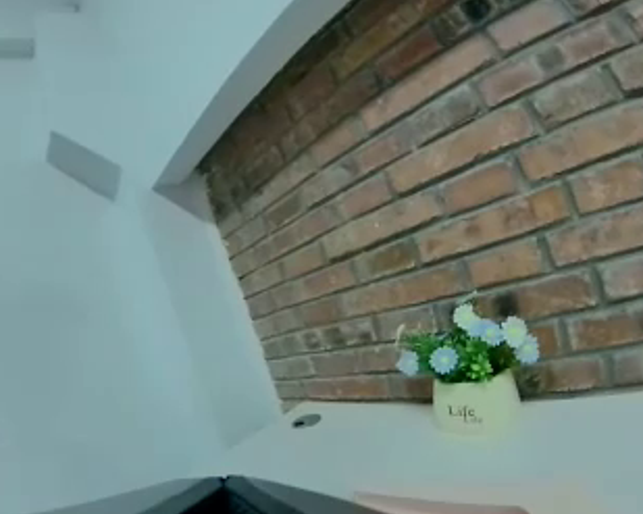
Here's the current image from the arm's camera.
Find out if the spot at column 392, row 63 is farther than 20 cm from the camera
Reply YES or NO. YES
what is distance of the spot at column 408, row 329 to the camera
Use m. 0.552 m
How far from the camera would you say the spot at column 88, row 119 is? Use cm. 68.8 cm
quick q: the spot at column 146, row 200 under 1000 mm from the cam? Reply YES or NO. YES
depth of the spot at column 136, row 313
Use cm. 68.1 cm
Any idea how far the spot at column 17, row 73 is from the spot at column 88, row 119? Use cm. 36.3 cm
